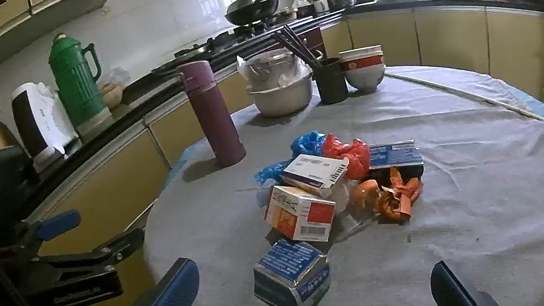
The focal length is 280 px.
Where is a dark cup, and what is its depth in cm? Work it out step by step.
Pixel: (329, 78)
Edge pixels: (317, 85), (344, 76)
Span in pixels = √((344 - 317)² + (85 - 76)²) = 28 px
Physical span ≈ 7.1 cm
Distance = focal length · physical span / span in pixels = 280 · 7.1 / 28 = 71.0 cm
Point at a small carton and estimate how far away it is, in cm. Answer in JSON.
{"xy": [291, 275], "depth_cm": 25.2}
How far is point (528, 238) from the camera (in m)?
0.241
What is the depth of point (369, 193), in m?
0.333
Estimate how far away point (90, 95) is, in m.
0.610
